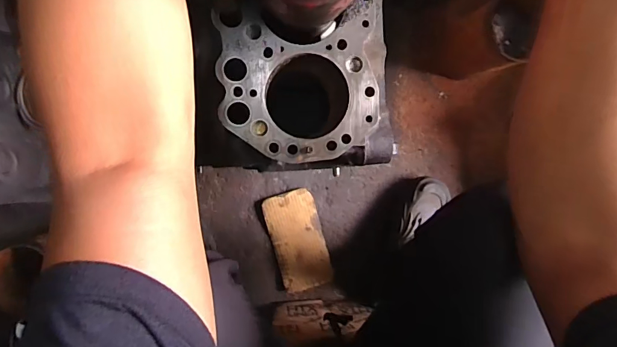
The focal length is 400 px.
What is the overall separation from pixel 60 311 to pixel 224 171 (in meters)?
0.58

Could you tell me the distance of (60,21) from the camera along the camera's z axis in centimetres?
19.8

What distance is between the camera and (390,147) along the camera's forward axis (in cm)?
48.0

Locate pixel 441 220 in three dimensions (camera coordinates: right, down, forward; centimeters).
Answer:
(14.2, 5.0, 43.0)

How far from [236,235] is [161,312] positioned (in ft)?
1.90

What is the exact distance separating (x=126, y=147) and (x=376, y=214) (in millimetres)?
620

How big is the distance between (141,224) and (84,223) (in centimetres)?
2.9

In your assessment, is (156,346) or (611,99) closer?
(156,346)

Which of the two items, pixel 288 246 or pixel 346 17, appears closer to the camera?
pixel 346 17

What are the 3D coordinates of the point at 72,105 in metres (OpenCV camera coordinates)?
(-0.126, -0.036, 0.215)

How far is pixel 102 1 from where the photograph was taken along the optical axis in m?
0.20

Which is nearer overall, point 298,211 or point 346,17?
point 346,17

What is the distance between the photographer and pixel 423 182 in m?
0.75

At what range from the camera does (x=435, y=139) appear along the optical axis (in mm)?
788

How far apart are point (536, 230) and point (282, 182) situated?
529mm

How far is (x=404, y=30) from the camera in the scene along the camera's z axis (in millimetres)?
726

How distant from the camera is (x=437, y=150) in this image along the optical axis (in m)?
0.79

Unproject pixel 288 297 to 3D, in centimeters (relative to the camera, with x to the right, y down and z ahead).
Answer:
(-4.0, 24.4, 79.2)

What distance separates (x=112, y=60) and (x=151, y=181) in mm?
68

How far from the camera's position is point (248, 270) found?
0.78 m

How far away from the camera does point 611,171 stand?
0.26 m

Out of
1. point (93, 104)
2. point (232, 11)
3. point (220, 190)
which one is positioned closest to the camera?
point (93, 104)

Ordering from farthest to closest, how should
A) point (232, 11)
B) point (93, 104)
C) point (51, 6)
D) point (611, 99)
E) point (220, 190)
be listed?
point (220, 190), point (232, 11), point (611, 99), point (93, 104), point (51, 6)
